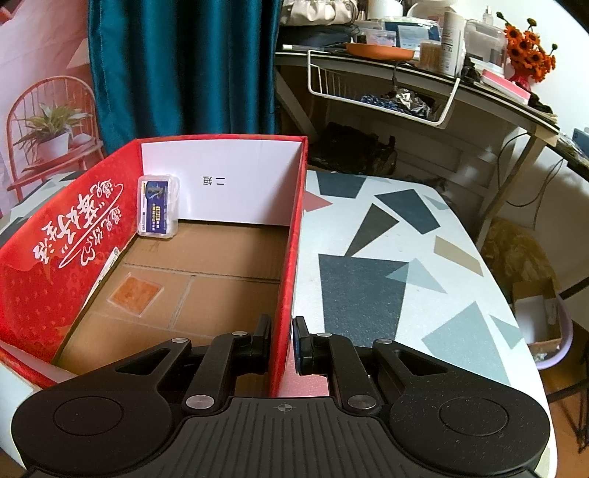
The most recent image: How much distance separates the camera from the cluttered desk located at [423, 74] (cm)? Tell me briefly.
Approximately 40.6 cm.

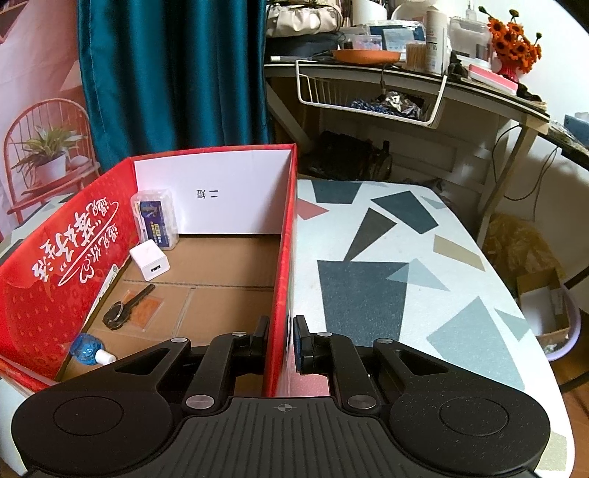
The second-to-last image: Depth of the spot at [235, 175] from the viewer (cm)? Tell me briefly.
About 33.2 cm from the camera.

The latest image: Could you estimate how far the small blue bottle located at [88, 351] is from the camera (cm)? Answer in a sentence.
The camera is 21.1 cm from the small blue bottle located at [88, 351].

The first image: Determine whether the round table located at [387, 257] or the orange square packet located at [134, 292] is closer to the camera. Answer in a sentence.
The orange square packet is closer.

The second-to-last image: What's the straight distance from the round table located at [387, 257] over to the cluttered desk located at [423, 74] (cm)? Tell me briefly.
About 40.1 cm, straight-line.

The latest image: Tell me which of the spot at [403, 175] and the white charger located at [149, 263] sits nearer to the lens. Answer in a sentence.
Pretty sure it's the white charger located at [149, 263].

